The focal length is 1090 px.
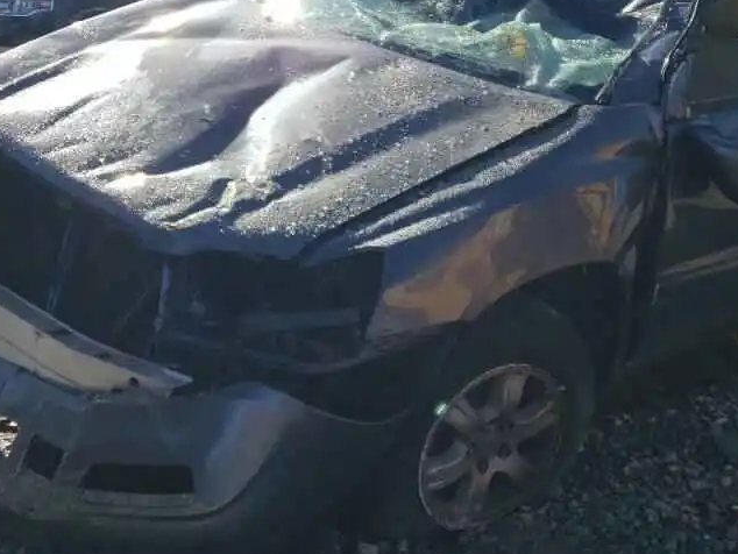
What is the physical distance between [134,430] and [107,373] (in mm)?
146

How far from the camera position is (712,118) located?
338cm

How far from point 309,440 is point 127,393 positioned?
433 mm

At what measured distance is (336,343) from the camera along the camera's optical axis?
255 cm

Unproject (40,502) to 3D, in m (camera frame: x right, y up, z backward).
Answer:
(-0.77, -0.52, -2.58)

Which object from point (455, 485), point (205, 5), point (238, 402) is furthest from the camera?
point (205, 5)

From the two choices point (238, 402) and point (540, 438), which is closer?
point (238, 402)

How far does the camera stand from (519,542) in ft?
10.3

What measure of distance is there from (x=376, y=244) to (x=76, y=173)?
0.82m

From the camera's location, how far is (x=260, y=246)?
8.17ft

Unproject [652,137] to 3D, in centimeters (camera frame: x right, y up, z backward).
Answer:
(82, 41, -315)

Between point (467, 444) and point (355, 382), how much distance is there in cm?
51

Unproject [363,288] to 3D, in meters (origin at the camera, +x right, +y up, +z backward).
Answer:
(-0.01, -0.02, -2.52)

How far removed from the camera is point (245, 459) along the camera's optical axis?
2496mm

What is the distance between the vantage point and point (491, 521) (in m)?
3.17

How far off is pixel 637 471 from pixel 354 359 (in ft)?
4.82

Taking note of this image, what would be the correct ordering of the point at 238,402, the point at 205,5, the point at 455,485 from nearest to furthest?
the point at 238,402 < the point at 455,485 < the point at 205,5

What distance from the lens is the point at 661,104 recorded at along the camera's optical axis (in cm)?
320

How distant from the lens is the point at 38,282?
9.79 ft

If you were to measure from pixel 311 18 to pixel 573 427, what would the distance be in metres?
1.78

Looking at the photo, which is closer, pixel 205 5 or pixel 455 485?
pixel 455 485

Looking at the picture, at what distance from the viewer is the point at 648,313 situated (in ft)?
10.9

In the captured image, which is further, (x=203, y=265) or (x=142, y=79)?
(x=142, y=79)
